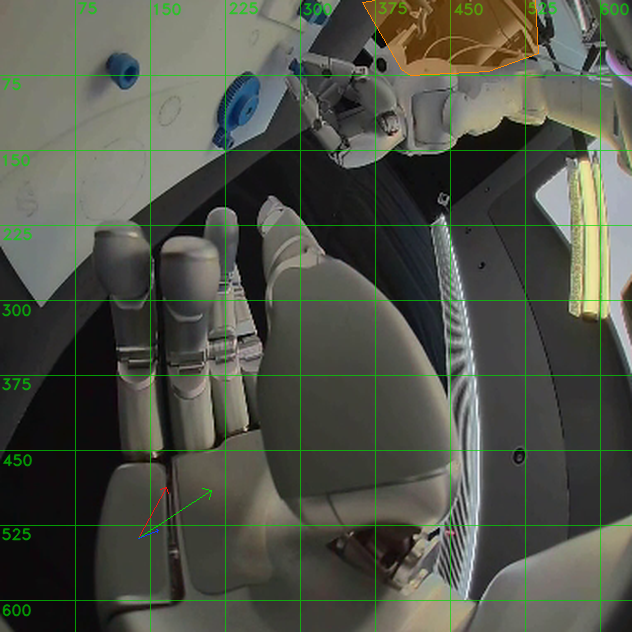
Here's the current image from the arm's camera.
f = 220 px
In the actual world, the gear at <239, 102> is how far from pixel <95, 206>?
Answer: 16 centimetres.
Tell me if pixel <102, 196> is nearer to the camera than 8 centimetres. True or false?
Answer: False.
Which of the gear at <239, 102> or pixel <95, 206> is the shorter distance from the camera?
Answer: Pixel <95, 206>.
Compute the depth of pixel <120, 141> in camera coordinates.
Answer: 10 centimetres.
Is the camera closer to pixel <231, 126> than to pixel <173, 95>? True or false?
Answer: False.
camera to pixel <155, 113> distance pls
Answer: 11 centimetres.
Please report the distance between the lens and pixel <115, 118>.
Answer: 8 centimetres.
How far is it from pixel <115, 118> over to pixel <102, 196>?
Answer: 6 centimetres.
